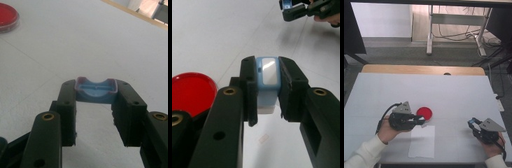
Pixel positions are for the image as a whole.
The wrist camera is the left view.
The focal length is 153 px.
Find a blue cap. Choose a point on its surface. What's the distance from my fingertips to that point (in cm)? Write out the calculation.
Where the fingertips would meet: pixel (93, 92), depth ~ 11.2 cm
Blue cap: pixel (95, 90), depth ~ 8.2 cm
Ahead = object depth - fingertip depth = 8.2 - 11.2 = -3.0 cm
Right of the fingertips ~ -0.1 cm
Down from the fingertips ~ -0.3 cm
Distance = sqrt(ahead**2 + right**2 + down**2) = sqrt((-3.0)**2 + (-0.1)**2 + (-0.3)**2) = 3.0 cm
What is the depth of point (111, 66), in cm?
22.5
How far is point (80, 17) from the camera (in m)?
0.313
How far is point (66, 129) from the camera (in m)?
0.066
